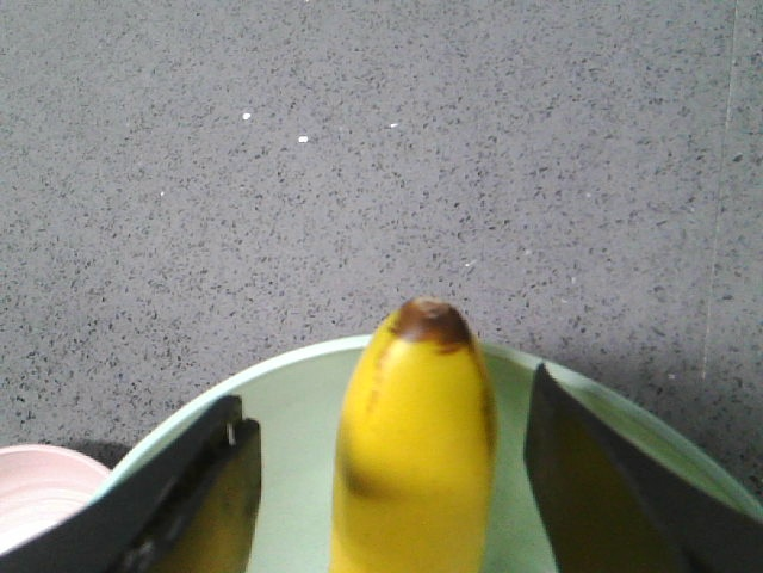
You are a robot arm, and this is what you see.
Q: What's the distance to the green bowl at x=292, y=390 from the camera position in centimetres? Number only.
A: 17.0
Q: Determine if the end effector, advanced 7 cm along its pointing direction, would still be short of the pink plate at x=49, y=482. Answer yes or no.
A: Yes.
Q: Is the green bowl left or right of the gripper, and by how much in centimetres? Number only. Positive means right.
A: -2.8
